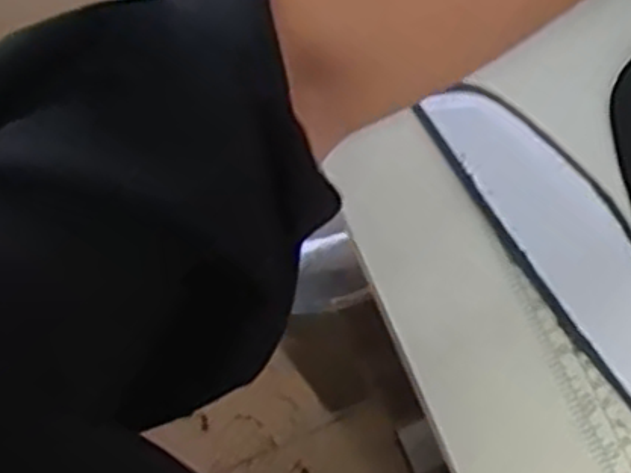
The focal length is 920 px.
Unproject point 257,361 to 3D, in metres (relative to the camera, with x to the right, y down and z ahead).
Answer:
(-0.021, 0.047, 0.344)

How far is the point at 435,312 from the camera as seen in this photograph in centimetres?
44.2

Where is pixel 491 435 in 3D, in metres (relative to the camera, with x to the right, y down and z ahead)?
(0.082, 0.093, 0.417)

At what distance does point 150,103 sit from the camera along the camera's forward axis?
1.013 feet

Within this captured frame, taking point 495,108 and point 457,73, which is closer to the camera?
point 457,73

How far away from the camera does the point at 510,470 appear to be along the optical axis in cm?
41.0

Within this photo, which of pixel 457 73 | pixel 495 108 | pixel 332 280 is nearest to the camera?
pixel 457 73

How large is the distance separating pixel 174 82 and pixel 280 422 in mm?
990

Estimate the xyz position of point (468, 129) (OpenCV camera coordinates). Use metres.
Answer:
(0.080, -0.056, 0.476)

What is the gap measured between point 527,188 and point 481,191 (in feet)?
0.08

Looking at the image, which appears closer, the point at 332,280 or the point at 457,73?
the point at 457,73

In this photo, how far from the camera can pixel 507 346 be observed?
43.5 cm

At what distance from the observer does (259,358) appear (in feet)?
1.12

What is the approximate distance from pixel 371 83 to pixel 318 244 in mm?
388

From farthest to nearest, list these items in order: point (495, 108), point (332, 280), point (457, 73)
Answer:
point (332, 280)
point (495, 108)
point (457, 73)

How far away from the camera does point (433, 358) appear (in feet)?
1.42

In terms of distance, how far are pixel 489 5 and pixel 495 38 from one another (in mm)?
19

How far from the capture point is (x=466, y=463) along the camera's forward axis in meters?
0.41

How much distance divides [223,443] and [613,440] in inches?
34.99

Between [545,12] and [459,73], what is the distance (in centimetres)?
4.2

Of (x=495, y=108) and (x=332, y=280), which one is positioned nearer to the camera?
(x=495, y=108)

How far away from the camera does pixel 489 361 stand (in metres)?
0.43

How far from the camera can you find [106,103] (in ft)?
0.99
